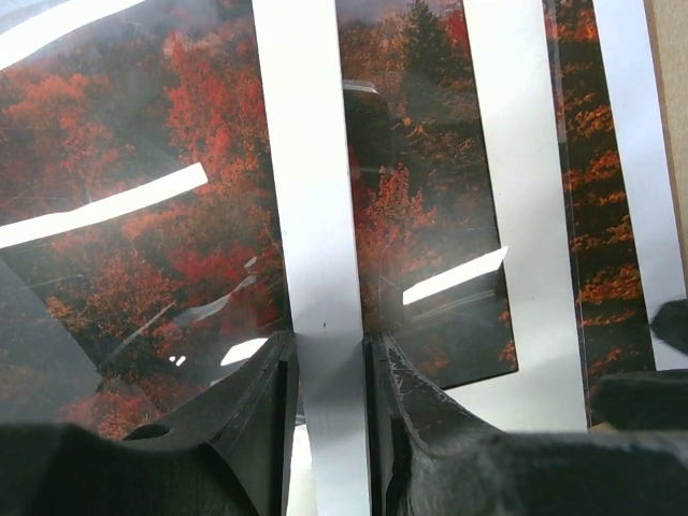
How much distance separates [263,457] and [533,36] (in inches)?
5.88

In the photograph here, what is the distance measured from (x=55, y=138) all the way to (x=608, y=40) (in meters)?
0.186

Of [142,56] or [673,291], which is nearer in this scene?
[142,56]

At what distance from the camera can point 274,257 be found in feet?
0.545

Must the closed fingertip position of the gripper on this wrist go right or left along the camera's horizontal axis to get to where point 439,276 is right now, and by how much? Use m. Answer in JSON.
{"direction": "right", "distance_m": 0.038}

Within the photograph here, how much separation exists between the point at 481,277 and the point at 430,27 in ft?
0.289

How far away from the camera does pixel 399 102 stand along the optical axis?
6.07 inches

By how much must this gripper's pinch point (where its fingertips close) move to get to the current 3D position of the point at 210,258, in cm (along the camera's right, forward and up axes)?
(-4.4, 1.7, 2.6)

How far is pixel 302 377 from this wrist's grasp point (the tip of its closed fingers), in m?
0.017

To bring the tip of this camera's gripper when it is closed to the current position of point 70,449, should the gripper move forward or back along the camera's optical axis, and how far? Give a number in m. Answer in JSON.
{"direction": "back", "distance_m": 0.114}

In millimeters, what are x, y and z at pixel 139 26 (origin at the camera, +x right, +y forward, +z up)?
(-64, 145, 72)

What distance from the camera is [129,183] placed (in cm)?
15.8

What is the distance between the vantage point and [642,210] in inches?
6.56

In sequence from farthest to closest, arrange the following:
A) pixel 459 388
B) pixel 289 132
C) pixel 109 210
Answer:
pixel 459 388 > pixel 109 210 > pixel 289 132

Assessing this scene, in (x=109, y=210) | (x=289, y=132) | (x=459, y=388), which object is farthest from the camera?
(x=459, y=388)

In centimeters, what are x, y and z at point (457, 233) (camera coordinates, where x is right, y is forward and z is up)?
(4.1, 16.7, 0.9)

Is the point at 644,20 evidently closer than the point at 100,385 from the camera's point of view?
Yes

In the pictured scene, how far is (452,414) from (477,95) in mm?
113

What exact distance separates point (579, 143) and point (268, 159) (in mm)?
109

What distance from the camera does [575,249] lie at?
170 millimetres

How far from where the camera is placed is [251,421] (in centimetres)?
7.9

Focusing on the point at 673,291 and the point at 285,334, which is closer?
the point at 285,334

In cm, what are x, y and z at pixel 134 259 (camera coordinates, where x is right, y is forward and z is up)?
(-7.3, 16.4, -0.1)

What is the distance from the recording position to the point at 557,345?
0.179 metres

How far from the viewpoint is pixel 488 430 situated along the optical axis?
0.075 meters

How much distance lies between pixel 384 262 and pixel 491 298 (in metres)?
0.044

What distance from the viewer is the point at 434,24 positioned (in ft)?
0.486
